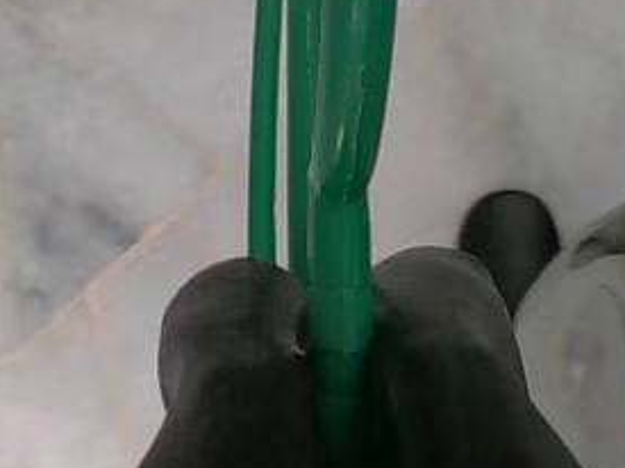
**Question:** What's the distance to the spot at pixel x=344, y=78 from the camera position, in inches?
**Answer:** From the lens, the spot at pixel x=344, y=78 is about 3.0 inches away.

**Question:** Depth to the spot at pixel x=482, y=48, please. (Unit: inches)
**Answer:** The camera sees the spot at pixel x=482, y=48 at a depth of 23.8 inches.

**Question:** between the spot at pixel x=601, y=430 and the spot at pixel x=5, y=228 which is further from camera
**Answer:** As for the spot at pixel x=601, y=430 and the spot at pixel x=5, y=228, the farther away is the spot at pixel x=5, y=228.

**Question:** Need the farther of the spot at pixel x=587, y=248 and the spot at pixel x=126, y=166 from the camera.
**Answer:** Between the spot at pixel x=587, y=248 and the spot at pixel x=126, y=166, the greater distance from the camera belongs to the spot at pixel x=126, y=166.

